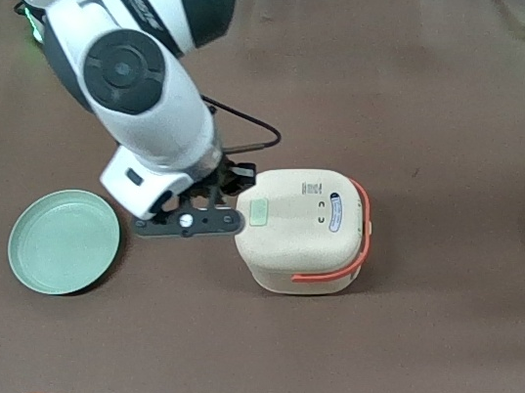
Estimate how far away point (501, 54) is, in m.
1.28
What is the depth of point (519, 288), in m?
1.11
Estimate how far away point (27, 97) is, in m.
1.27
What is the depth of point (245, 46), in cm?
129.5
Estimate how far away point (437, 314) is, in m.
1.10
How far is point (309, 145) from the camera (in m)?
1.22
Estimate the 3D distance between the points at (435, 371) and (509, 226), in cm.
30.0
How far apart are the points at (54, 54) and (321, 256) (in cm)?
47.7
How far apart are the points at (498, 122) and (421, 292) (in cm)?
37.5
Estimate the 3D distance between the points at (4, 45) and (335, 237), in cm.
86.7
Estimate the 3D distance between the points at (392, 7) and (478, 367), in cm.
74.8
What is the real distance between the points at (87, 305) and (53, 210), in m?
0.20
